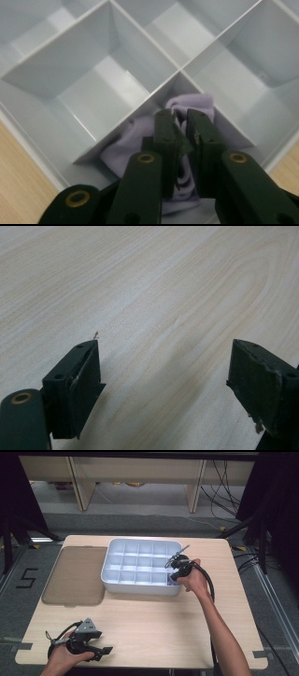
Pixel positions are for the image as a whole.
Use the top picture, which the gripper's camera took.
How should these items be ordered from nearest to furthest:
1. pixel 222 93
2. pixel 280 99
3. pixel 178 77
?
pixel 178 77
pixel 280 99
pixel 222 93

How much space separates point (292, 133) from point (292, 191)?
97 millimetres

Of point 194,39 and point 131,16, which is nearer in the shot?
point 131,16

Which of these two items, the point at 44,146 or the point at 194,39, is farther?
the point at 194,39

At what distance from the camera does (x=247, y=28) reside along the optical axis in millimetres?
153

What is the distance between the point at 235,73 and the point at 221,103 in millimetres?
30

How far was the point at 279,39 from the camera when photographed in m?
0.14

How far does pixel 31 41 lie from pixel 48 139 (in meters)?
0.11

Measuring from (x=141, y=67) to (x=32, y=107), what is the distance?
85 millimetres

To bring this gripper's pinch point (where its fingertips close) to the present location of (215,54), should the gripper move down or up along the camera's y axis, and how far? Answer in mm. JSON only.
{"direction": "up", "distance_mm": 53}

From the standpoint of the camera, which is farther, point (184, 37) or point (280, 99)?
point (184, 37)

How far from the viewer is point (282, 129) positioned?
10.5 centimetres

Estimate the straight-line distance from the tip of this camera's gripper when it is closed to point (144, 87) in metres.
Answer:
0.07

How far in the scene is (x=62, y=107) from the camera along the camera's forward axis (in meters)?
0.16

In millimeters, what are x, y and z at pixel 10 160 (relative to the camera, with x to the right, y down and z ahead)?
(-105, 37, 160)

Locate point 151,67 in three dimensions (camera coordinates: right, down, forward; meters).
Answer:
(0.002, -0.032, 0.149)

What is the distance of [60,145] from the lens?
11.3 cm

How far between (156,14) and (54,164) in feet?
0.48

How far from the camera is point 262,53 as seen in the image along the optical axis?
15.6 centimetres

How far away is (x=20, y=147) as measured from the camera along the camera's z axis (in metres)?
0.16

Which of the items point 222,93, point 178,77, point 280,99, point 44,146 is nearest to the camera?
point 44,146

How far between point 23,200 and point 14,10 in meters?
0.14

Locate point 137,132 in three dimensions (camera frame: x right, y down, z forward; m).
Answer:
(-0.006, 0.011, 0.109)

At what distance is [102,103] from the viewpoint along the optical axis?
166mm

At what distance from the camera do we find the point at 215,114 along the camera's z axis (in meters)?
0.10

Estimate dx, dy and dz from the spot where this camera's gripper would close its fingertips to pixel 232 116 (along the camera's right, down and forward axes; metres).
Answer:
(0.054, -0.003, 0.051)

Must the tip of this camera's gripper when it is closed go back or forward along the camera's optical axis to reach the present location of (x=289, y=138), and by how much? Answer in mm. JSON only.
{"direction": "back", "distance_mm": 24}
